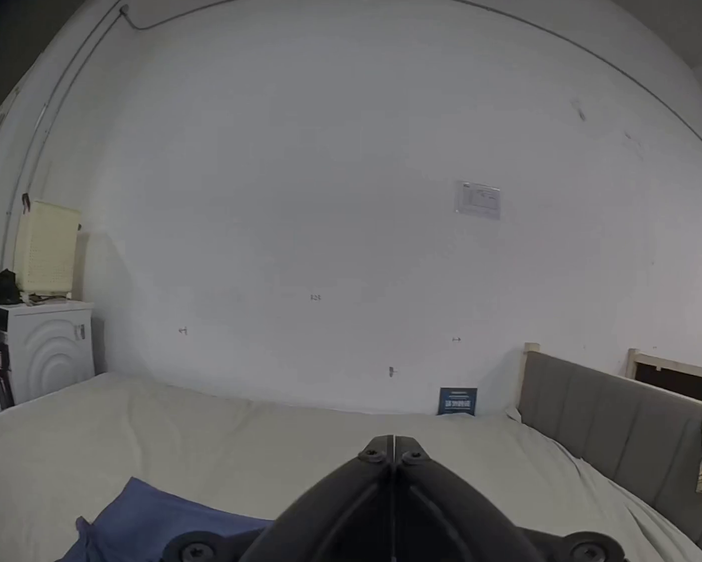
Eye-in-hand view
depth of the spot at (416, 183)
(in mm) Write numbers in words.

One thousand two hundred one millimetres.

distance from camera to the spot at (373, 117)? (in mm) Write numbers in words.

One thousand two hundred thirty-seven millimetres.

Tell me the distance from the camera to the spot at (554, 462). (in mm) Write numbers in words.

Five hundred fifty-two millimetres.

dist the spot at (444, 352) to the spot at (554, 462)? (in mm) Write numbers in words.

Six hundred forty-four millimetres.

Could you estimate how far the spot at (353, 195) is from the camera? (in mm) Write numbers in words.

One thousand two hundred eight millimetres.

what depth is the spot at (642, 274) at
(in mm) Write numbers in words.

One thousand ninety-six millimetres.

